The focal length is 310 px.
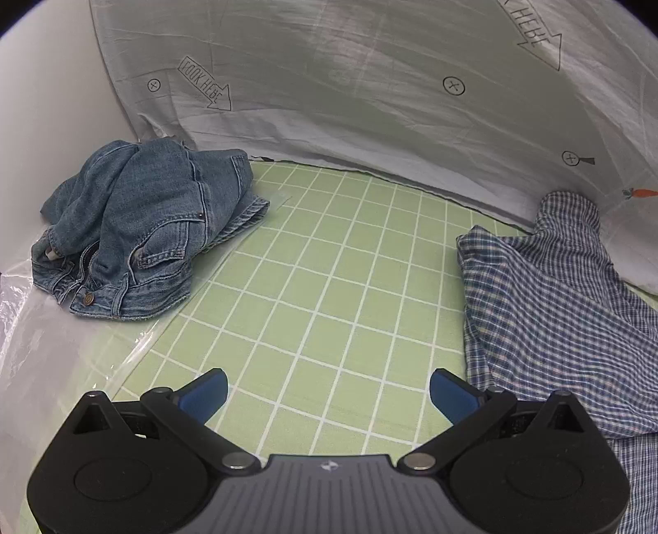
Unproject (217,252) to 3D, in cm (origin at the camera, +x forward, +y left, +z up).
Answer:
(33.6, 12.7, 5.2)

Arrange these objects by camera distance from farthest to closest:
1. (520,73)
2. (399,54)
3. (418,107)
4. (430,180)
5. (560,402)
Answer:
(430,180) > (418,107) > (399,54) > (520,73) > (560,402)

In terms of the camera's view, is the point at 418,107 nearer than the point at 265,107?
Yes

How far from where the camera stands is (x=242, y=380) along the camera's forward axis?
0.25m

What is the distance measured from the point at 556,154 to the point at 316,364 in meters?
0.42

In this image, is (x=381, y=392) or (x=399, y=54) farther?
(x=399, y=54)

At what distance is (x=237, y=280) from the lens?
31.2 centimetres

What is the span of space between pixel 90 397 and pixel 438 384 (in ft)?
0.45

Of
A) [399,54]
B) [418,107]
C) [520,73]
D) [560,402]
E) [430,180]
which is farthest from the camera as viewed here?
[430,180]

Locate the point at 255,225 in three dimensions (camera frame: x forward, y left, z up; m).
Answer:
(0.361, 0.089, 0.087)

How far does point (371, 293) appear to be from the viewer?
0.31 metres

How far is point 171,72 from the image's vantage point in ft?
1.29

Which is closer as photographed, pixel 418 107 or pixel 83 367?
pixel 83 367

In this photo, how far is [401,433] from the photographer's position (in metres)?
0.23

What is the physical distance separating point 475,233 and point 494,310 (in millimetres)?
84

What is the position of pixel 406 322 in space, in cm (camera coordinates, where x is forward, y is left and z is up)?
(28.9, -7.6, -2.5)

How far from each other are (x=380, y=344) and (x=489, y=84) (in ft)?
1.12

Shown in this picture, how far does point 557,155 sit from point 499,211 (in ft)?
0.43

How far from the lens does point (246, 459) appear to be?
0.201ft

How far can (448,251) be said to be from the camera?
0.35m

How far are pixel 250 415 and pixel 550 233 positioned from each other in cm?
41.3

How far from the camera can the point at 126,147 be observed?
30.1cm

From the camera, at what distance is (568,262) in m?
0.33
